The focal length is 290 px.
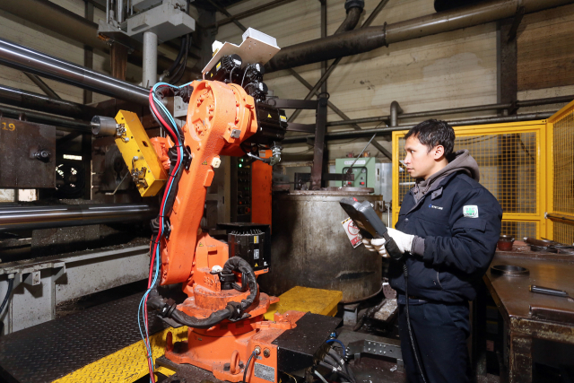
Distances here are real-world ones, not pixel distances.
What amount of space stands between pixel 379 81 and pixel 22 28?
19.5ft

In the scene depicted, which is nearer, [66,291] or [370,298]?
[66,291]

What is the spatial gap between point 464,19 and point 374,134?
2118 mm

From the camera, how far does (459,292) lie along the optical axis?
4.39 ft

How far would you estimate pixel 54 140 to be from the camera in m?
2.13

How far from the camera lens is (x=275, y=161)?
1814 mm

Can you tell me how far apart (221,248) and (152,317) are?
2.98ft

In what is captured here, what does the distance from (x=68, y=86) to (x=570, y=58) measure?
8.01 m

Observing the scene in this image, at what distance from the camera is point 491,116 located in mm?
4797

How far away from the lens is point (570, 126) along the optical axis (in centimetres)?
256

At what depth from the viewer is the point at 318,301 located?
2453 mm

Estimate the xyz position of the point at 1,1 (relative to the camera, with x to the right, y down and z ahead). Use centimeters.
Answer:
(-396, -263, 407)

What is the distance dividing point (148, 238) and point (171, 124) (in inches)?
81.7

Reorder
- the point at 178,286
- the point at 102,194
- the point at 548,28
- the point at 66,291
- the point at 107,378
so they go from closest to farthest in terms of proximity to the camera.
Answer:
the point at 107,378, the point at 66,291, the point at 178,286, the point at 102,194, the point at 548,28

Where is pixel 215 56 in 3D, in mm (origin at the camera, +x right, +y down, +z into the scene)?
(-421, -794, 1736)

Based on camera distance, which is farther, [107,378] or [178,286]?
[178,286]

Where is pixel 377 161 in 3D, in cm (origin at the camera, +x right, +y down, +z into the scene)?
(173, -58, 563)

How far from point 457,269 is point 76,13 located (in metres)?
6.51

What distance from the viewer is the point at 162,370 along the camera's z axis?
5.59ft

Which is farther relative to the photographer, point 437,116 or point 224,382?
point 437,116

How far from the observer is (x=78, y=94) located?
520 centimetres

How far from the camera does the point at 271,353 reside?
4.91 feet

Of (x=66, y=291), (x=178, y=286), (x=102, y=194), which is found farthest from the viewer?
(x=102, y=194)
